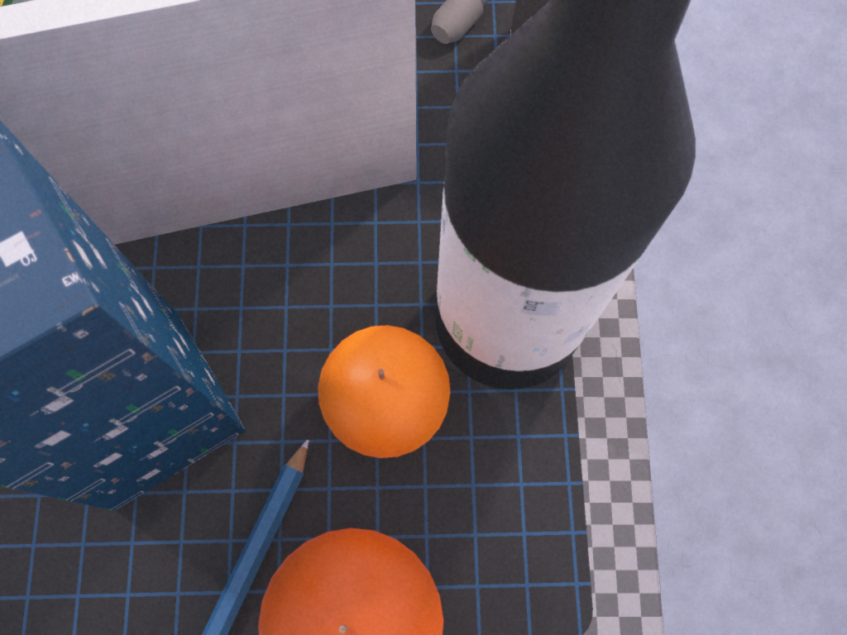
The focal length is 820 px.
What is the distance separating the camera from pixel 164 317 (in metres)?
0.355

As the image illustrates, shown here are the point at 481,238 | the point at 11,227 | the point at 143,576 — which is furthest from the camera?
the point at 143,576

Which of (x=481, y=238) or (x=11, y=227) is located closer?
(x=11, y=227)

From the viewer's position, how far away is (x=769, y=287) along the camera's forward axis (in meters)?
1.235

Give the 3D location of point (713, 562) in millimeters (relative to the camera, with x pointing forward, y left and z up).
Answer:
(1115, -393, -332)

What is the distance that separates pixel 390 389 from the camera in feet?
1.181

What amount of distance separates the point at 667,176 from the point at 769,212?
1147mm

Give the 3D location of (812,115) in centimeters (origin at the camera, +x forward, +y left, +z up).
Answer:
(132.3, -62.6, 32.5)

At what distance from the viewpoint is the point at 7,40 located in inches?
11.07

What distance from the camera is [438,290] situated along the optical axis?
37.1cm

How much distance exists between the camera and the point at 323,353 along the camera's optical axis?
0.423 metres

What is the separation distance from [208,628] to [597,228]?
0.864ft

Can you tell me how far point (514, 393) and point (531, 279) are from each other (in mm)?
159

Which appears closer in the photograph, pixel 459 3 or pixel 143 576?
pixel 143 576

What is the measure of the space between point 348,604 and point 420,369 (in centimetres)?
10.4

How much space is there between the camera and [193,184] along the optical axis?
401 mm

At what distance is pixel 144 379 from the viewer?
282 millimetres

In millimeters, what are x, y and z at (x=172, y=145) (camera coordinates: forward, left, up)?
(365, 111, 76)

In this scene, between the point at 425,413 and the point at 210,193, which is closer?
the point at 425,413

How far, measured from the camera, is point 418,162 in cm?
45.6

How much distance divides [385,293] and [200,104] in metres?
0.139

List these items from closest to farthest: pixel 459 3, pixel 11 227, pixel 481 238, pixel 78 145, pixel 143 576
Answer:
pixel 11 227, pixel 481 238, pixel 78 145, pixel 143 576, pixel 459 3

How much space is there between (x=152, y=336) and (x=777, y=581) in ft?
3.478
